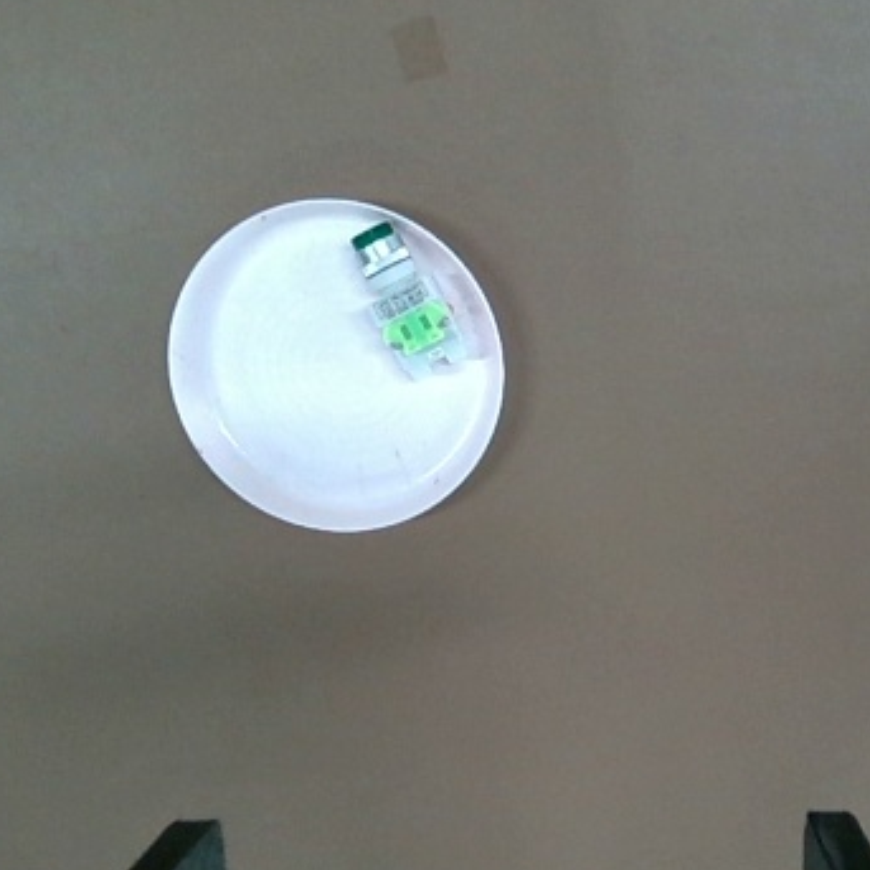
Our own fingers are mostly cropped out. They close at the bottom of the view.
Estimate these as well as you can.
[request] Sideways, where's the pink plate seen at (295, 391) compared to the fingertips in cm? Answer in JSON. Positive means right.
[reply] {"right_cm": -15.4}
[request] To line the tool tip up with the pink plate seen at (295, 391), do you move up or down in the image? Answer in JSON.
[reply] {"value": "up"}
